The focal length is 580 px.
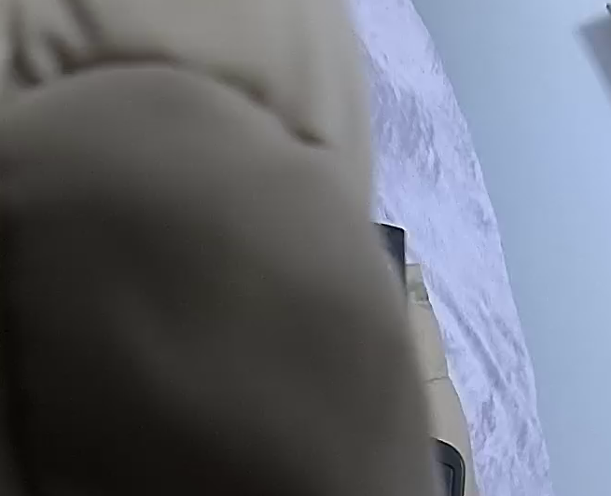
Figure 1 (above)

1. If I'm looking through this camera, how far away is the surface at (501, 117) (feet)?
5.0 ft
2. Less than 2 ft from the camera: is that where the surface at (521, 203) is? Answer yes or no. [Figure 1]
no
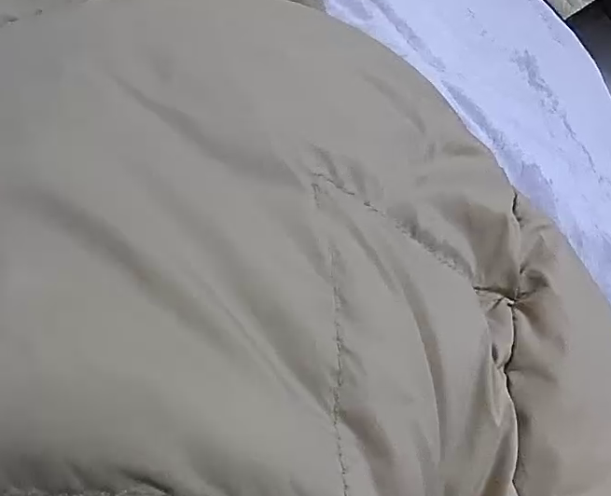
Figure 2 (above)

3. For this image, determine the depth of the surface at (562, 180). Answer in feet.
1.8 ft
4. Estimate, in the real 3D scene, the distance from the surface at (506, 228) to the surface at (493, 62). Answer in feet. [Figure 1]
1.6 ft
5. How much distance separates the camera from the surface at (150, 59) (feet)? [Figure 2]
0.3 ft
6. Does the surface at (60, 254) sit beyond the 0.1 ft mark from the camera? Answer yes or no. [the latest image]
yes
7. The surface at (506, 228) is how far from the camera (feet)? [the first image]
4.8 ft
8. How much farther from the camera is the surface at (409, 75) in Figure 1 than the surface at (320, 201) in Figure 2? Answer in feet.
2.3 ft
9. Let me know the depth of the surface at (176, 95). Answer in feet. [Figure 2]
0.3 ft
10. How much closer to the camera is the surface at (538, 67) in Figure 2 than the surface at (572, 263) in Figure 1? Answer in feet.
1.9 ft
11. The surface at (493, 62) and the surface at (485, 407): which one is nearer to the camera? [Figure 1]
the surface at (485, 407)
